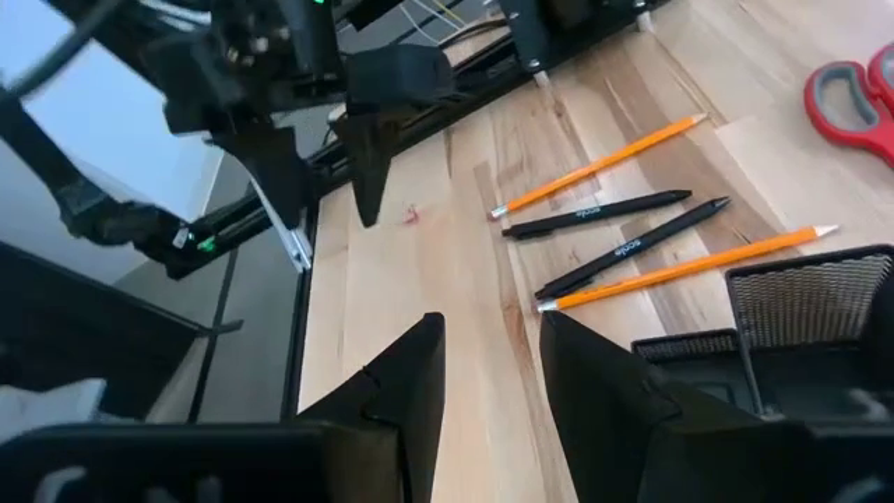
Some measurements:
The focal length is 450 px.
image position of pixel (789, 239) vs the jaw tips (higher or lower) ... higher
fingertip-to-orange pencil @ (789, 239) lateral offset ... right by 19 cm
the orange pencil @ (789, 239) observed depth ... 27 cm
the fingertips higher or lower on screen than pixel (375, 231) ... lower
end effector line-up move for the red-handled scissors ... right by 25 cm and up by 6 cm
